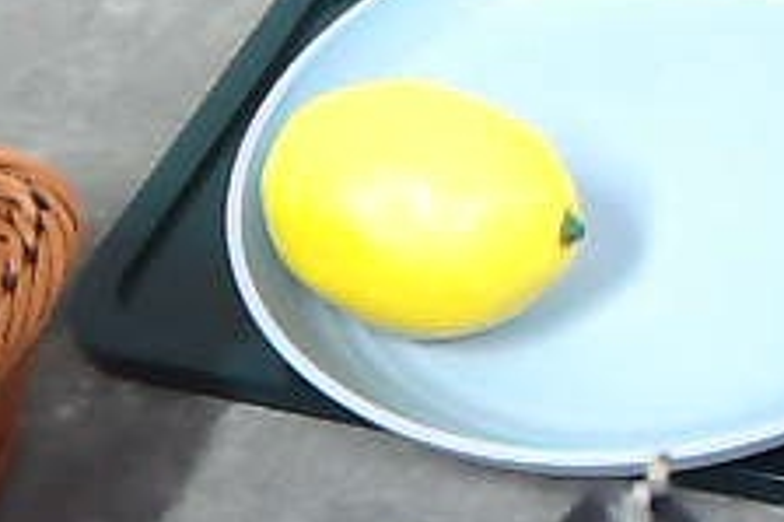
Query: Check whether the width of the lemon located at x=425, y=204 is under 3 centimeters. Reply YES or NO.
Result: NO
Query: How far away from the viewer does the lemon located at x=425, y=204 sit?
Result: 33.3 centimeters from the camera.
